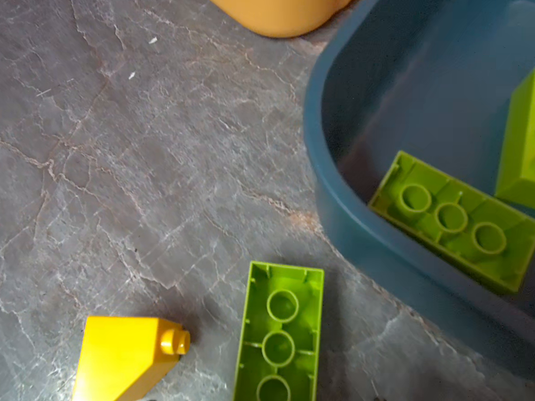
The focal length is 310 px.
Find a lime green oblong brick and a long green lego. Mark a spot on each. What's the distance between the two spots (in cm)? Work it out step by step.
Lime green oblong brick: pixel (483, 235), depth ~ 12.9 cm
Long green lego: pixel (278, 354), depth ~ 12.4 cm
Offset across the image ~ 9.8 cm
Depth offset = 12.9 - 12.4 = 0.5 cm
Distance = sqrt(offset across the image**2 + depth offset**2) = sqrt(9.8**2 + 0.5**2) = 9.8 cm
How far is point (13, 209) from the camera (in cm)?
17.2
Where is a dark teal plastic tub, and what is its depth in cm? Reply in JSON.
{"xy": [423, 64], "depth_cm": 17.8}
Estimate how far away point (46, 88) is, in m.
0.197
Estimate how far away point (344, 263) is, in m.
0.152
